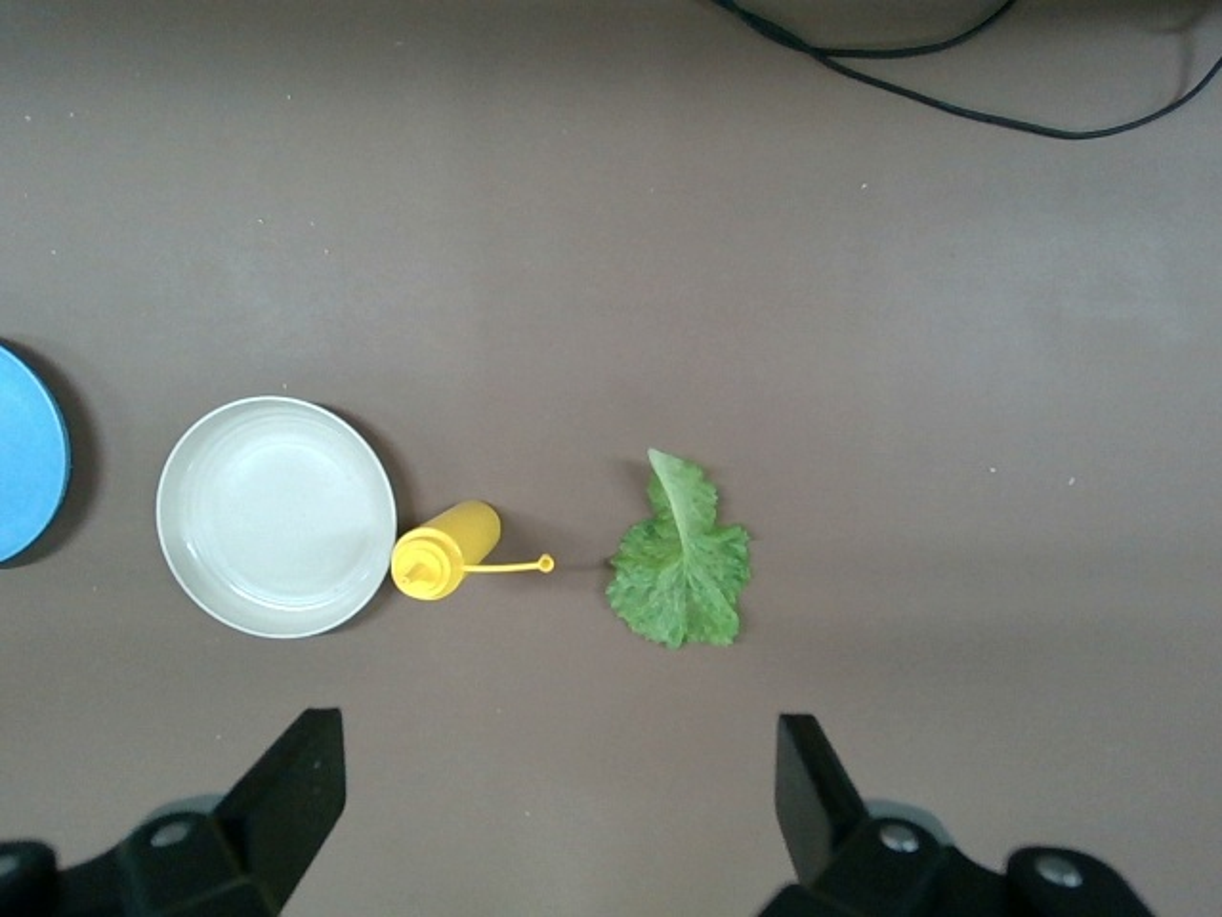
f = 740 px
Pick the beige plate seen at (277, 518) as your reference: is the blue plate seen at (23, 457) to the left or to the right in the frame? left
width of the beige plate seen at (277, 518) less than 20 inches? yes
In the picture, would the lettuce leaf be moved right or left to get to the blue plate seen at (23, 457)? left
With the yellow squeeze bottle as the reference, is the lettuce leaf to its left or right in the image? right
